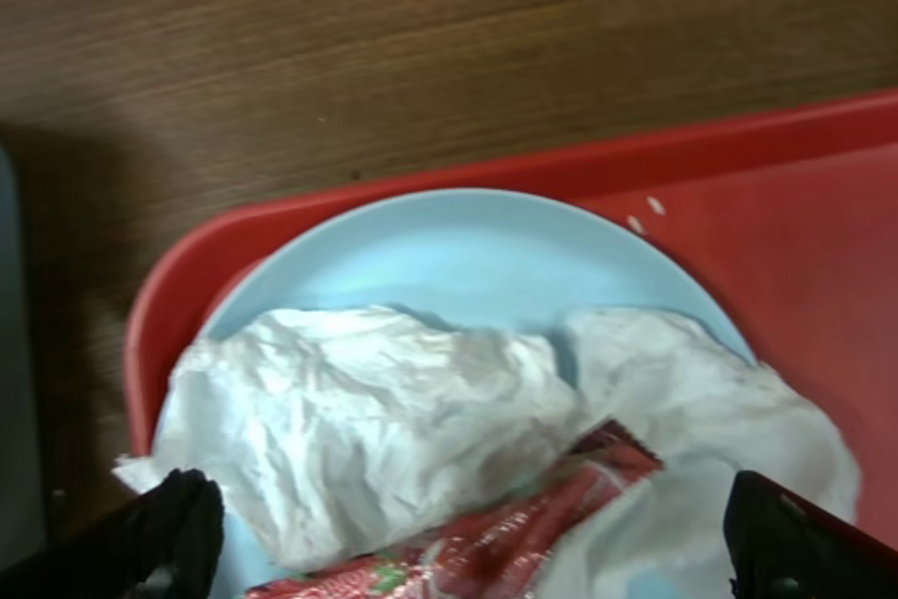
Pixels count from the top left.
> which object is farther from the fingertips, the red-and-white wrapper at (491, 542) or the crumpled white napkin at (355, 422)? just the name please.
the crumpled white napkin
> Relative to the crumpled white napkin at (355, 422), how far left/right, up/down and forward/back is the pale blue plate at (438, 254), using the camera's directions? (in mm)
right: 25 millimetres, up: 50 millimetres, forward: 3 millimetres
